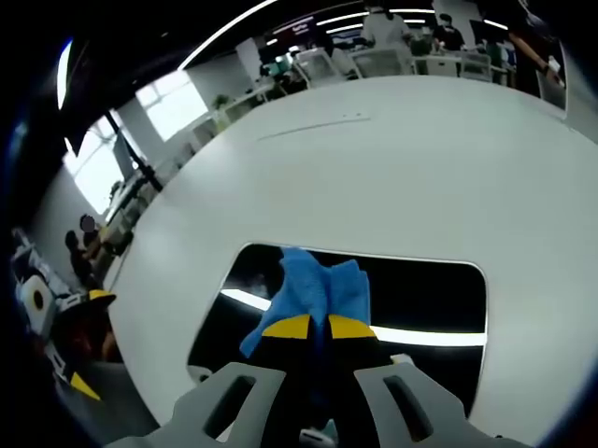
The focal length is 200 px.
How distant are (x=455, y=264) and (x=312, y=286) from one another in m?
0.106

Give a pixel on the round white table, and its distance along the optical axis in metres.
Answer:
[391,159], 0.227 metres

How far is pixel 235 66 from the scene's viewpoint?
3965 millimetres

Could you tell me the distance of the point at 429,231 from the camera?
0.147m

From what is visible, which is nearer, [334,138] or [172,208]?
[334,138]

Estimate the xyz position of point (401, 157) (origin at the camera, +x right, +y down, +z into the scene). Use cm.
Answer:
(11.8, -9.3, 22.4)

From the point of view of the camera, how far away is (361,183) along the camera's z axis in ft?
0.708

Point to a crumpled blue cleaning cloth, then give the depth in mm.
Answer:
(318,285), 116 mm

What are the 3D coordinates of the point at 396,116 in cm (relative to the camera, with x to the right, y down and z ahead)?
(16.8, -21.9, 31.2)

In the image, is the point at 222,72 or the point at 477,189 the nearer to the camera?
the point at 477,189

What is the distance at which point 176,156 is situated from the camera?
363.2 cm

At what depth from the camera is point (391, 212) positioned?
0.175 metres

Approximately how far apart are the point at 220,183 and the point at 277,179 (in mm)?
158

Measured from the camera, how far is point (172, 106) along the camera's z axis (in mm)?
3194

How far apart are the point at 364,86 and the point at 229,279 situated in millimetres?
742

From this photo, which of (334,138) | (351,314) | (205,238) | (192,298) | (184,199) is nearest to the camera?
(351,314)

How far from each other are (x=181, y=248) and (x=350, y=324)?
28.5 cm

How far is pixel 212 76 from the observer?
11.940ft

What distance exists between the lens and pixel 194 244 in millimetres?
259
